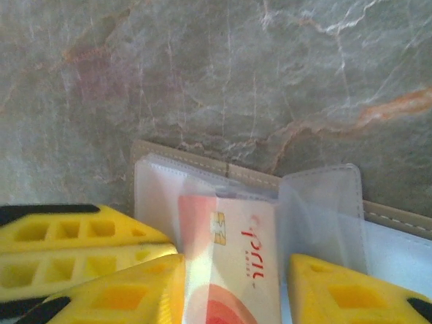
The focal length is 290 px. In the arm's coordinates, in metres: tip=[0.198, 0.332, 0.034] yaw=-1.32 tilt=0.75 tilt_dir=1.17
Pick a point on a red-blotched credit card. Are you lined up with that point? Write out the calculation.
Red-blotched credit card: at (233, 232)
Where the gripper would land if lowered vertically: (239, 267)
Error right in the picture ~ -0.002 m
Error up in the picture ~ 0.012 m
Picture right, in the arm's axes = (cos(yaw), sin(yaw)) = (cos(-1.32), sin(-1.32)) = (0.248, -0.969)
Picture up, in the arm's axes = (-sin(yaw), cos(yaw)) = (0.969, 0.248)
Move = error right * picture right + error up * picture up = -0.002 * (0.248, -0.969) + 0.012 * (0.969, 0.248) = (0.011, 0.005) m
Goal = tip + move = (0.198, 0.332) + (0.011, 0.005) = (0.209, 0.337) m
Length of the move = sqrt(0.011**2 + 0.005**2) = 0.012 m
Lined up (within 0.02 m)? 0.012 < 0.02, so yes
